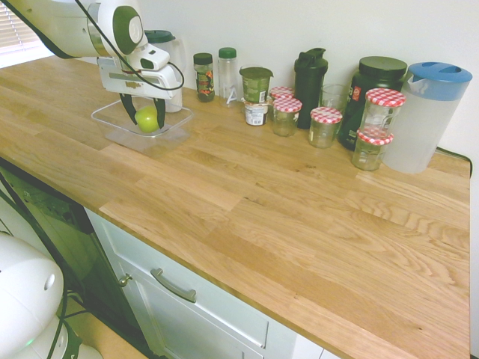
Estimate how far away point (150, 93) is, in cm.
73.6
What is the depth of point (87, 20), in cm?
53.1
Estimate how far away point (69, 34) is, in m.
0.540
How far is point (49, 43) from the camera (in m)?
0.550
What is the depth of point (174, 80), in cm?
72.3
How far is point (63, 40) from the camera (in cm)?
54.7
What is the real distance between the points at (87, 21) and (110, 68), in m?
0.190
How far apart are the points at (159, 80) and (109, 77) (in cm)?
13.7
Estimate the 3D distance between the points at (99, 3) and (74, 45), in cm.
9.1
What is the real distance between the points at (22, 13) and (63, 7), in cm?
8.7
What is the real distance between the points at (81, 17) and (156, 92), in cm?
22.6
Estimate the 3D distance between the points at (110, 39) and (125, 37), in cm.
2.7
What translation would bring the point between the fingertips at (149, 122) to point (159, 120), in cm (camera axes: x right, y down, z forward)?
3.5, 0.0, -3.0
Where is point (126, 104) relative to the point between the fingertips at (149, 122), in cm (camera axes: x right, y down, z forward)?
-5.2, -4.2, -3.5
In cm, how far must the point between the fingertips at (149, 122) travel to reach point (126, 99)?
8.3
